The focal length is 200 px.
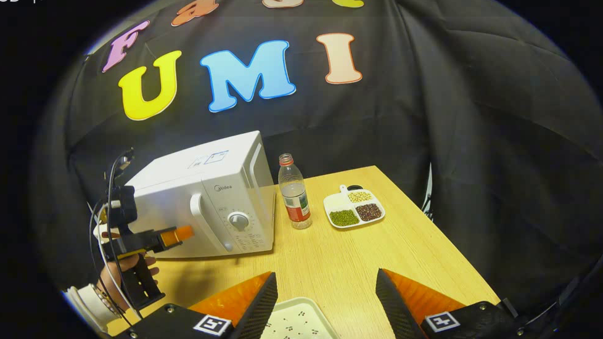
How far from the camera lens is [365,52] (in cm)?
63.5

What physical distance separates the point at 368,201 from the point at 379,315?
0.352 meters

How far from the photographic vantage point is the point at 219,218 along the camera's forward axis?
0.371m

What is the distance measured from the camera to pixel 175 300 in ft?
0.976

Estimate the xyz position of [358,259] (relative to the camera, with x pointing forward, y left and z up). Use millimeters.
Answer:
(369, -120, -219)

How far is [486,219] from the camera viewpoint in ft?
1.563

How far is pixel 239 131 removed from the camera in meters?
0.705

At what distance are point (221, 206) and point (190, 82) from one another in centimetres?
59.0

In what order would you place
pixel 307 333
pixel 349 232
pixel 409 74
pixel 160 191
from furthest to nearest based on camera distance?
1. pixel 409 74
2. pixel 349 232
3. pixel 160 191
4. pixel 307 333

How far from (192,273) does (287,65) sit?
0.804 meters

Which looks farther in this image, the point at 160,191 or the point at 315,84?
the point at 315,84

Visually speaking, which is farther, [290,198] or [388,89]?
[388,89]

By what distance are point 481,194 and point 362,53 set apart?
2.519 feet

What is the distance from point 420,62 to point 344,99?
38.8 centimetres

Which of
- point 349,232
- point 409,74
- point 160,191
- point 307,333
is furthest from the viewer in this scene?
point 409,74

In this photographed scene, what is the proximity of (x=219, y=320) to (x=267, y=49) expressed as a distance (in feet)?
2.652

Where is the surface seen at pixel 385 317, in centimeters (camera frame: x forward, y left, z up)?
(22.5, -13.9, -28.9)

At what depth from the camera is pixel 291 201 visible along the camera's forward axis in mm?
458

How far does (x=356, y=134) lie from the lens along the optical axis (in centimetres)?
75.2

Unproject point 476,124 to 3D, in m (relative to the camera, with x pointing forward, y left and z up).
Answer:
(0.471, -0.595, 0.209)

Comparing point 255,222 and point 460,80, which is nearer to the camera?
point 255,222

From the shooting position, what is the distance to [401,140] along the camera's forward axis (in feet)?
2.502

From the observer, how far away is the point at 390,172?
0.821 m
